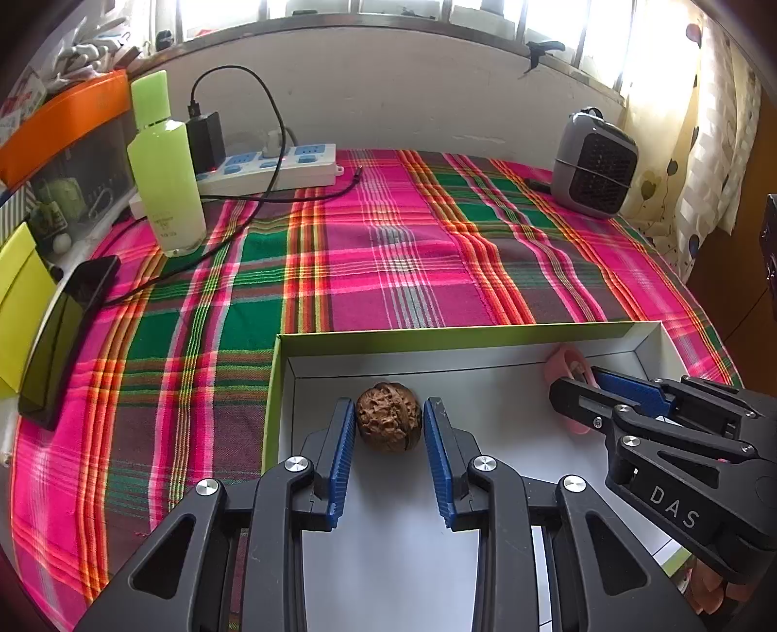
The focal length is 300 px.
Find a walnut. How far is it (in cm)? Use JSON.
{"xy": [389, 422], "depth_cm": 10.8}
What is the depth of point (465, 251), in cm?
21.6
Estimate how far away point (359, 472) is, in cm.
11.9
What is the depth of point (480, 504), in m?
0.065
